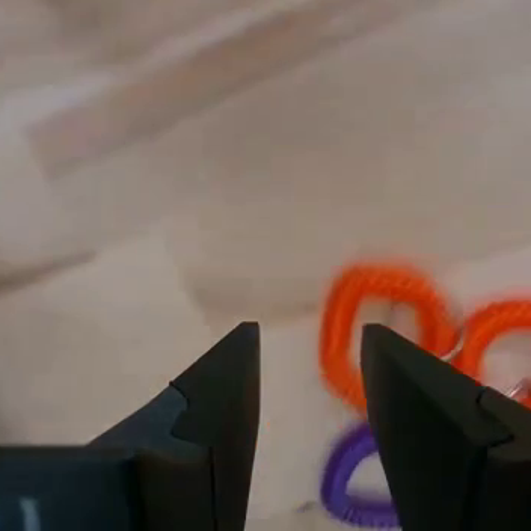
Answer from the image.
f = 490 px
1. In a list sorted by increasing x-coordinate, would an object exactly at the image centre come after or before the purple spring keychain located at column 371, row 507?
Before.
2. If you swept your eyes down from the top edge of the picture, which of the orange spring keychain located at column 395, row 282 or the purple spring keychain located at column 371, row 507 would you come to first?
The orange spring keychain.
